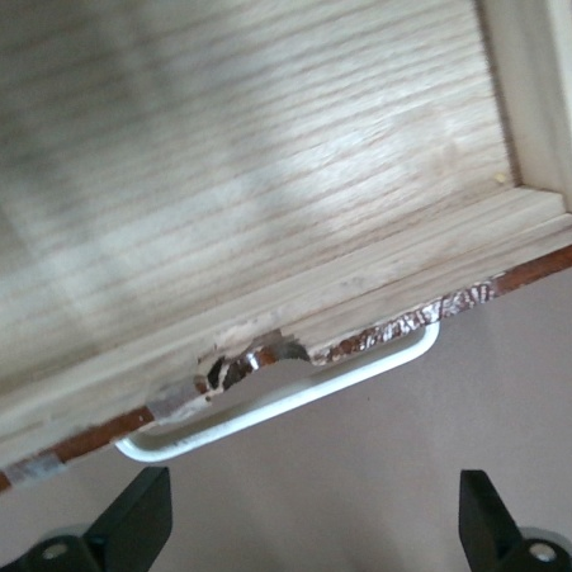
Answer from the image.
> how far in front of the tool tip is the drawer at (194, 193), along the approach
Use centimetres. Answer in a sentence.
Measured along the approach axis, the fingertips are short of the drawer at (194, 193) by 8 cm.
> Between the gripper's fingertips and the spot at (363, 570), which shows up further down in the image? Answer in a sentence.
The spot at (363, 570) is further down in the image.
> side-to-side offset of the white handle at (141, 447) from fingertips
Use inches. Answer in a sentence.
The left/right displacement of the white handle at (141, 447) relative to the tool tip is 3 in to the left.
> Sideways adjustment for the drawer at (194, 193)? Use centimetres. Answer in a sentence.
The arm's lateral step to align the jaws with the drawer at (194, 193) is 6 cm to the left.
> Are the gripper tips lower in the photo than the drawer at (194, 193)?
Yes.
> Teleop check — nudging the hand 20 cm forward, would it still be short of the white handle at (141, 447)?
no
